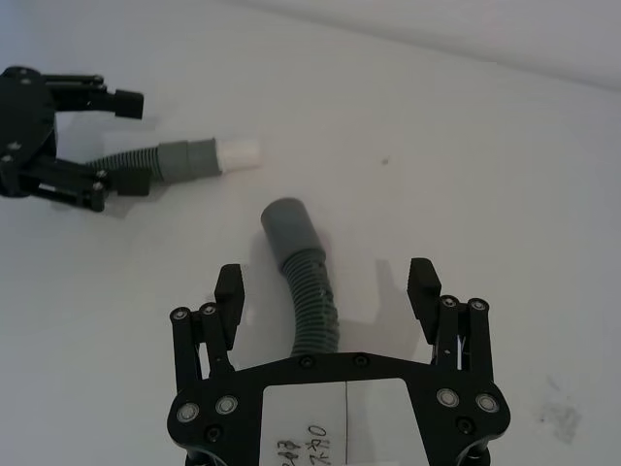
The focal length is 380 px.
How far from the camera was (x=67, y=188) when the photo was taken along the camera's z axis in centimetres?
19.6

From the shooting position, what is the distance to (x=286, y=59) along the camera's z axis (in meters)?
0.343

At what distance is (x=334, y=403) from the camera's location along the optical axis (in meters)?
0.105

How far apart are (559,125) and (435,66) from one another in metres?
0.111

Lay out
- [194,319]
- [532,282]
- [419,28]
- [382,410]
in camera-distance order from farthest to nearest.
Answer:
[419,28] > [532,282] > [194,319] > [382,410]

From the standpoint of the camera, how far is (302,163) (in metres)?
0.268

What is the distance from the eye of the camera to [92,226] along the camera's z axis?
24.2cm

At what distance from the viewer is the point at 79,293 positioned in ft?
0.709

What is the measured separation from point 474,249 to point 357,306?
81 millimetres

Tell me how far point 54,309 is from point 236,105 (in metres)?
0.193

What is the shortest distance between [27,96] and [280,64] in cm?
19.9

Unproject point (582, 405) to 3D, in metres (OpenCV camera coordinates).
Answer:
(0.129, 0.083, 0.181)

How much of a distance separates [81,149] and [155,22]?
0.609 feet

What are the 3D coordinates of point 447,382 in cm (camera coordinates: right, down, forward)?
(3.9, 4.3, 11.0)

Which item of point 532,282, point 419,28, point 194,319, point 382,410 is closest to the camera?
point 382,410

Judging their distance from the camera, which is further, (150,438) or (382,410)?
(150,438)

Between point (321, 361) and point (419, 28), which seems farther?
point (419, 28)

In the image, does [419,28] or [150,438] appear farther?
[419,28]

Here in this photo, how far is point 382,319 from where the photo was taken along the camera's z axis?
204 mm

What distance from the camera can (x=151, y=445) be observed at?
17.3 cm

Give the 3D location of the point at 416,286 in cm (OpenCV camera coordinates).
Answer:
(4.5, 2.3, 16.3)

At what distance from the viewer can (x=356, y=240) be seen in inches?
9.14

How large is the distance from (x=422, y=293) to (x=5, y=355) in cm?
21.3
